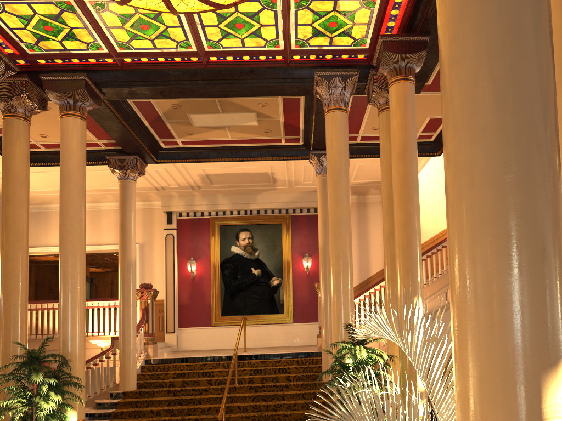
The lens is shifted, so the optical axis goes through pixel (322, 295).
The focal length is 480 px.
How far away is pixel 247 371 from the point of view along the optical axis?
10.5 meters

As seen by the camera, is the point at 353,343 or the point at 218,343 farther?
the point at 218,343

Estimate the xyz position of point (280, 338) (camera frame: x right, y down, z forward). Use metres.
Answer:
(-1.18, 1.35, 14.94)

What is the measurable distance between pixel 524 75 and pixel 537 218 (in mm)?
425

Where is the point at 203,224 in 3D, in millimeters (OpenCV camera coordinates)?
(-3660, -2247, 15096)

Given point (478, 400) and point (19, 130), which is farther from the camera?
point (19, 130)

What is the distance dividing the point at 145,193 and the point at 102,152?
387 centimetres

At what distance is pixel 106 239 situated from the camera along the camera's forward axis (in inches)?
598

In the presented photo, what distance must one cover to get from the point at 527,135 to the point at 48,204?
16.7 metres

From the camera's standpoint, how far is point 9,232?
269 inches

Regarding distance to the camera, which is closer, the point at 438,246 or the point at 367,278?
the point at 438,246

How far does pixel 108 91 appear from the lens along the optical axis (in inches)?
292

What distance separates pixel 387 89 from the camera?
7.08 metres

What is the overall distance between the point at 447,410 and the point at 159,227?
14674mm

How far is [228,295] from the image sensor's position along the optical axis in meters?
15.0

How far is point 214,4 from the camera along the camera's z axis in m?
5.40

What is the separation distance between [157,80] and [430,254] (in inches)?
283

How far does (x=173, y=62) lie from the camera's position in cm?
719

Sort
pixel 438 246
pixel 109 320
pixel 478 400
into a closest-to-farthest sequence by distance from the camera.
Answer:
pixel 478 400, pixel 438 246, pixel 109 320

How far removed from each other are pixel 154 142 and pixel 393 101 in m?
5.84

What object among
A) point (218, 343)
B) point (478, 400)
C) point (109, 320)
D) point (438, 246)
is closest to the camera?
point (478, 400)

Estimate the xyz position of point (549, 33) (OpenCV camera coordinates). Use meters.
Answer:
(0.70, -0.80, 1.46)

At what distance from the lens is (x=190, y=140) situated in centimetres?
1013
